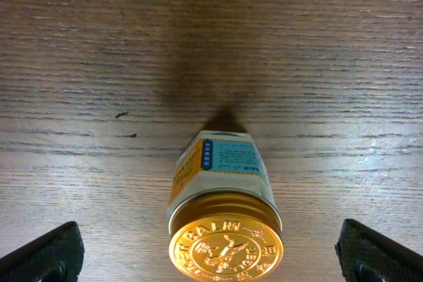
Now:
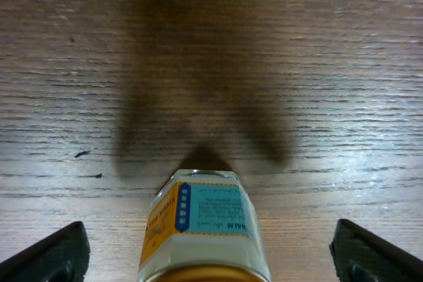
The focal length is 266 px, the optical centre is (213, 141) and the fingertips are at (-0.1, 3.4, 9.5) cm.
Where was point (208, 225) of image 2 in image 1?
[228, 167]
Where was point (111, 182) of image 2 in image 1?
[143, 142]
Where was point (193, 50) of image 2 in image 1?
[218, 23]
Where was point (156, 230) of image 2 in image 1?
[183, 175]
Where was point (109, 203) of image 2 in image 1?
[140, 162]
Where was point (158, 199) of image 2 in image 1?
[183, 156]
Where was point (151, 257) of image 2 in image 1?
[181, 190]
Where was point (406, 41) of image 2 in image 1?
[396, 16]
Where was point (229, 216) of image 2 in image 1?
[246, 162]
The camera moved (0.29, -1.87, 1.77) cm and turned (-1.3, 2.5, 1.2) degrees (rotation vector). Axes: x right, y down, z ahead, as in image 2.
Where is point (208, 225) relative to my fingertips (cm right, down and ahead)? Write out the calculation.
Same point in image 1: (228, 167)
Lens distortion: small
Without the rotation = (228, 167) rotated by (1.3, -2.5, -1.2) degrees = (217, 161)
Disparity in y = 161 - 225 = -64 px
Pixels from centre = 161 - 141 = 20 px
Depth = (focal length * move down - pixels from centre * move ahead) / disparity = (266 * (-1.87) - 20 * 1.77) / (-64) = (-497.42 - 35.4) / (-64) = -532.82 / (-64) = 8.3 cm
Right of the camera = (x - centre x) * depth / focal length = (208 - 213) * 8.3 / 266 = -0.2 cm
Down from the camera = (y - centre y) * depth / focal length = (225 - 141) * 8.3 / 266 = 2.6 cm
From the fingertips = (right, down, depth) - fingertips = (-0.2, 2.6, 8.3) - (-0.1, 3.4, 9.5) = (-0.1, -0.8, -1.2) cm
Is that point where the fingertips would close? maybe
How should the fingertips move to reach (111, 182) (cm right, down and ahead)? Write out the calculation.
Same point in image 1: (143, 142)
Lens distortion: small
Without the rotation = (143, 142) rotated by (1.3, -2.5, -1.2) degrees = (130, 138)
Disparity in y = 138 - 182 = -44 px
Pixels from centre = 138 - 141 = -3 px
Depth = (focal length * move down - pixels from centre * move ahead) / disparity = (266 * (-1.87) - (-3) * 1.77) / (-44) = (-497.42 - (-5.31)) / (-44) = -492.11 / (-44) = 11.2 cm
Right of the camera = (x - centre x) * depth / focal length = (111 - 213) * 11.2 / 266 = -4.3 cm
Down from the camera = (y - centre y) * depth / focal length = (182 - 141) * 11.2 / 266 = 1.7 cm
From the fingertips = (right, down, depth) - fingertips = (-4.3, 1.7, 11.2) - (-0.1, 3.4, 9.5) = (-4.2, -1.7, 1.7) cm
Is that point where the fingertips would close? no
